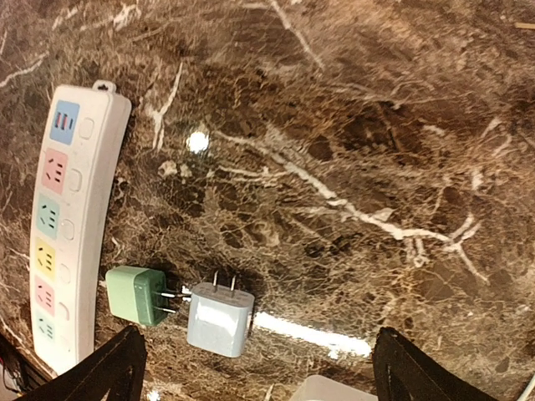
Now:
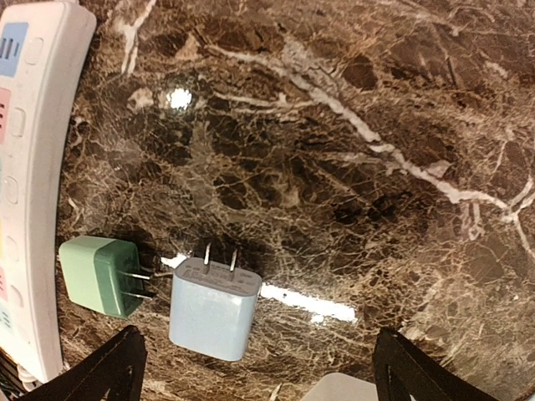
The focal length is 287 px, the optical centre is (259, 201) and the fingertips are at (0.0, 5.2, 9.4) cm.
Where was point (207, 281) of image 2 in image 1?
[214, 297]
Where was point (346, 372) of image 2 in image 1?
[324, 374]
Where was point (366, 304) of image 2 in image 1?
[334, 318]
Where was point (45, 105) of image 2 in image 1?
[97, 169]
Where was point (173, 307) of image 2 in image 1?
[190, 318]
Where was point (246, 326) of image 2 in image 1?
[243, 330]
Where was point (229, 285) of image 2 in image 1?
[230, 300]
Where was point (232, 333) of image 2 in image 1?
[233, 336]
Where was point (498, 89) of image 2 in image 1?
[435, 146]
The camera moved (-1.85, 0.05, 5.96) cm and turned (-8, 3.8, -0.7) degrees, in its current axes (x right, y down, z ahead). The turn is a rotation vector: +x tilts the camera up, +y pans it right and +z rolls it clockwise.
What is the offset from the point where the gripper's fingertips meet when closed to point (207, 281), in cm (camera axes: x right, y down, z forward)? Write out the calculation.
In image 1: (214, 297)
Lens distortion: too large to triangulate
Estimated depth ≈ 12.7 cm
Right of the camera ≈ -2.4 cm
Down from the camera ≈ 3.7 cm
From the fingertips = (right, down, depth) - fingertips = (-2.4, 3.7, 12.7) - (0.0, 5.2, 9.4) = (-2.4, -1.5, 3.3) cm
Between the fingers? no
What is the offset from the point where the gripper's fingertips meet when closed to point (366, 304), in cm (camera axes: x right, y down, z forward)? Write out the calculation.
In image 1: (334, 318)
Lens distortion: noticeable, but triangulation still works here
Corrected for the turn = (334, 318) rotated by (8, -3.8, 0.7) degrees = (310, 273)
Shift in x = 310 - 366 = -56 px
Pixels from centre = 310 - 259 = 51 px
Depth = (focal length · move right - pixels from centre · move ahead) / shift = (287 · (-1.85) - 51 · 5.96) / (-56) = (-530.95 - 303.96) / (-56) = -834.91 / (-56) = 14.9 cm
Right of the camera ≈ 6.1 cm
Down from the camera ≈ 5.9 cm
From the fingertips = (right, down, depth) - fingertips = (6.1, 5.9, 14.9) - (0.0, 5.2, 9.4) = (6.1, 0.7, 5.5) cm
Between the fingers? no
